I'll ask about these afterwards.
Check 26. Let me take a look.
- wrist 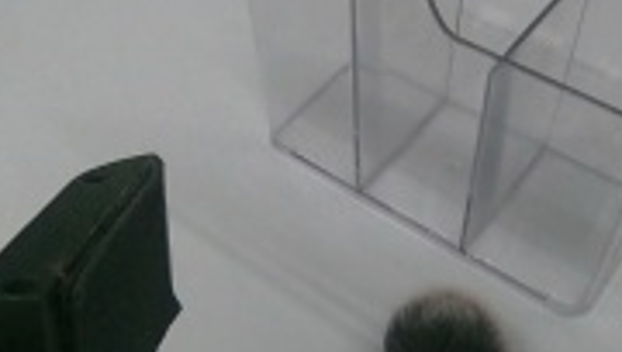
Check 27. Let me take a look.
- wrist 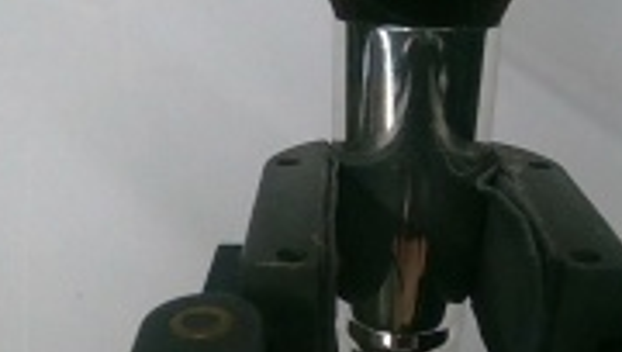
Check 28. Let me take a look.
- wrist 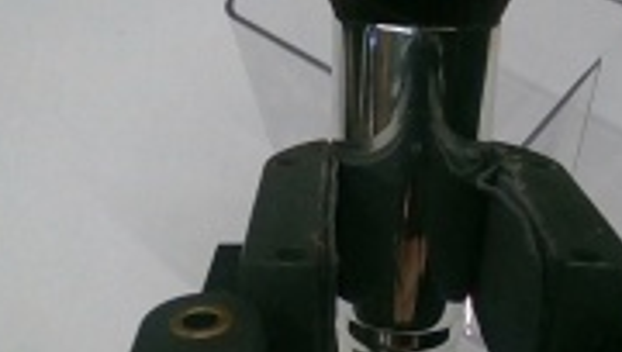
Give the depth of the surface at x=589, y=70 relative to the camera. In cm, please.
approx. 20.1 cm

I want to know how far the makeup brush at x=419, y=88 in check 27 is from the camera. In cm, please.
approx. 9.0 cm

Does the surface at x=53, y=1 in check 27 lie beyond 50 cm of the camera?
no

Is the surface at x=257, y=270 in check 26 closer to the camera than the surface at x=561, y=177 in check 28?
no

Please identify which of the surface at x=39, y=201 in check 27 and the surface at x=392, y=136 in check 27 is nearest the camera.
the surface at x=392, y=136 in check 27

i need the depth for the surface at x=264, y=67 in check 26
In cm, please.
approx. 24.5 cm

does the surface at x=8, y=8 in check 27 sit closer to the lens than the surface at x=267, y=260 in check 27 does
no

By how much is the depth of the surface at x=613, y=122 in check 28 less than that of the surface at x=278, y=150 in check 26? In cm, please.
6.1 cm

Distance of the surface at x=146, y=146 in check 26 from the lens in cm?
approx. 27.9 cm

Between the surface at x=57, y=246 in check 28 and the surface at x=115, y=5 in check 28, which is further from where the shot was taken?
the surface at x=115, y=5 in check 28

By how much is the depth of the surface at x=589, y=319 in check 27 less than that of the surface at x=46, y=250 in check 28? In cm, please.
21.6 cm

